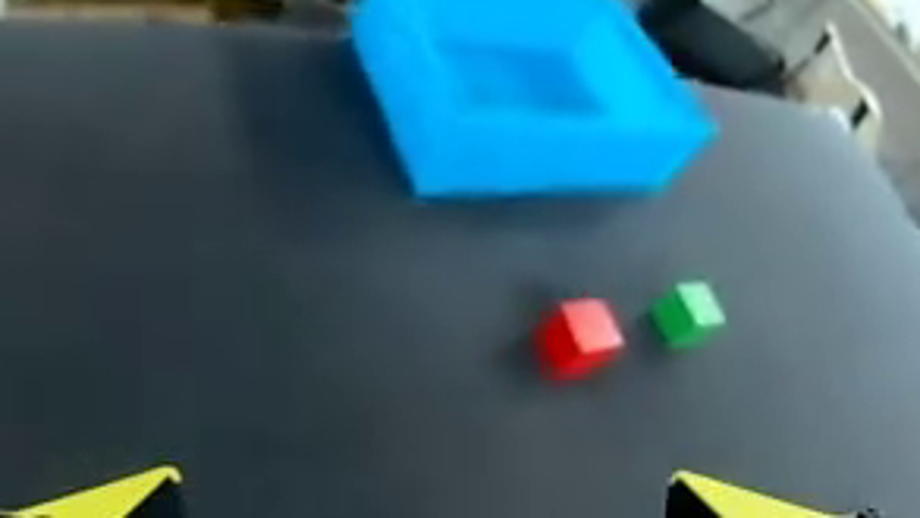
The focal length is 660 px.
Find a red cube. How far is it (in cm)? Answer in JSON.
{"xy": [579, 340], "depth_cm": 33.7}
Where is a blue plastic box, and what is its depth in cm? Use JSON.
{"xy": [516, 83], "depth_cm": 51.1}
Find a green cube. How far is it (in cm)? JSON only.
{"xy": [686, 315], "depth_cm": 38.9}
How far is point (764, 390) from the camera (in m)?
0.41
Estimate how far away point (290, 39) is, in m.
0.44
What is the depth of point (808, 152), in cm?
69.4
